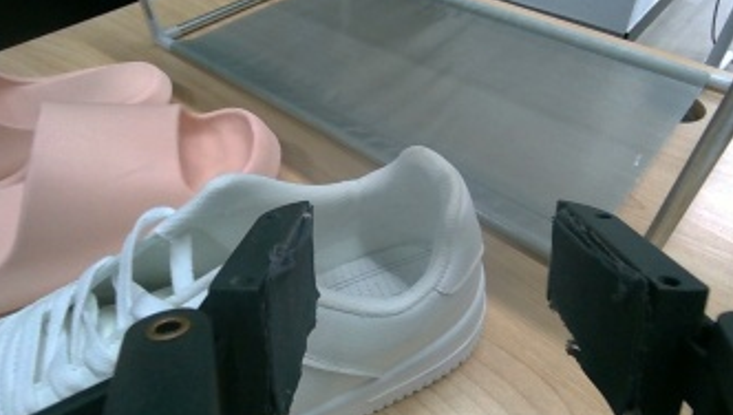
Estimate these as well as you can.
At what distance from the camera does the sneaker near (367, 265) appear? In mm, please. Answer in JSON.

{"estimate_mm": 257}

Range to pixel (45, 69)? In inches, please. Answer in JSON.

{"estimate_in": 19}

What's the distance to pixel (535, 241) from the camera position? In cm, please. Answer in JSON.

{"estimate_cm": 28}

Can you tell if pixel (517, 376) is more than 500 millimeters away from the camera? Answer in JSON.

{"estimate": false}

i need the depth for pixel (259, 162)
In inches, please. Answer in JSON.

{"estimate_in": 12}

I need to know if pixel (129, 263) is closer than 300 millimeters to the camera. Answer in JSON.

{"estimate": true}

